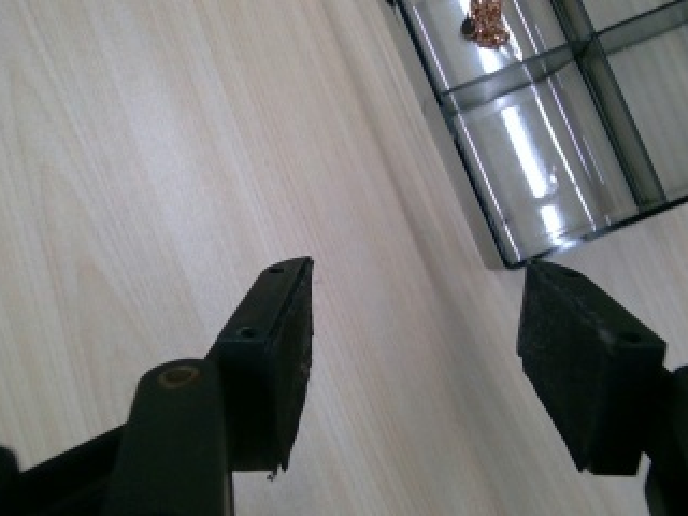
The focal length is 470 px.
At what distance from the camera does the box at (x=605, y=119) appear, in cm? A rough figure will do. 17cm.
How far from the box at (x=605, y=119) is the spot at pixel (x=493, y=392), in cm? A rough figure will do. 11cm.
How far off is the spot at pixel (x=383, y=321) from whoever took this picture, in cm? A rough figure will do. 18cm.
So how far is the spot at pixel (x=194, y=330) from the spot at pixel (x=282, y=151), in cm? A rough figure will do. 8cm.
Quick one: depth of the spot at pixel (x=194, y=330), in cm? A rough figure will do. 19cm.
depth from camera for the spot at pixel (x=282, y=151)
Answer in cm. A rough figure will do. 19cm.
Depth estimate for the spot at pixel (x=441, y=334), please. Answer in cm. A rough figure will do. 18cm.
